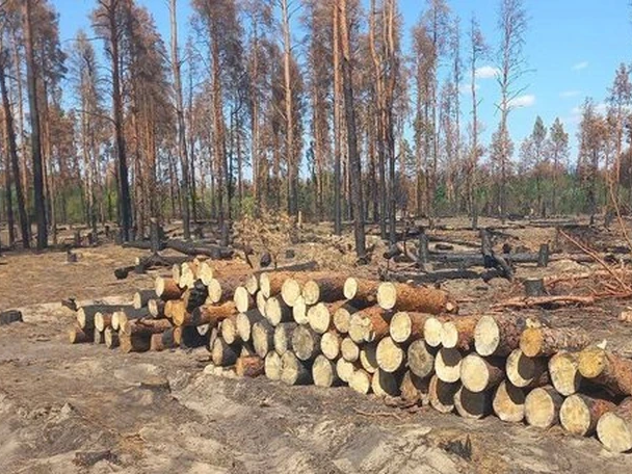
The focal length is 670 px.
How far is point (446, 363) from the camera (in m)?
6.812
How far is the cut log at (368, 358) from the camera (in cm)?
786.7
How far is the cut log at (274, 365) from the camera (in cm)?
879.7
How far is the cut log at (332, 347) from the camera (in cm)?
814.8
